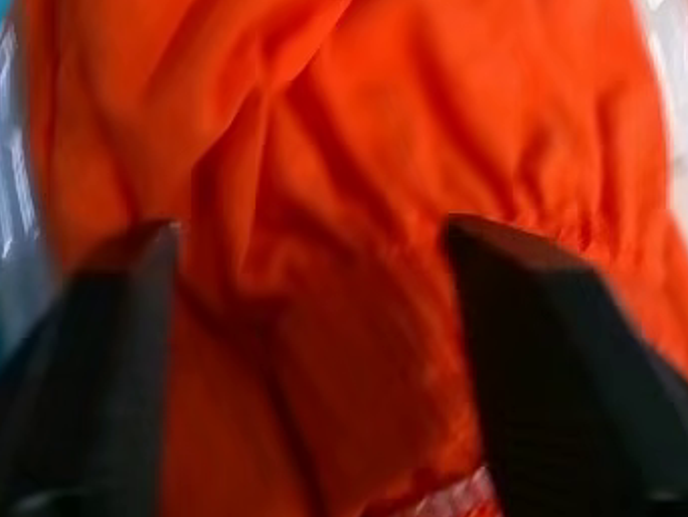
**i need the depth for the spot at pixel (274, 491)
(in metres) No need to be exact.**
0.10 metres

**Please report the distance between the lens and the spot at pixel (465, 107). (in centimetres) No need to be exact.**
13 centimetres

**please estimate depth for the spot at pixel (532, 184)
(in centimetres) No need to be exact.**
14 centimetres

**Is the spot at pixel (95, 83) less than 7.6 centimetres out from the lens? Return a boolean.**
false

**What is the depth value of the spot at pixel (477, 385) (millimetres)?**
92 millimetres

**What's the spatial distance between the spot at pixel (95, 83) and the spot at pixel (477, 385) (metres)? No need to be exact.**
0.06 metres

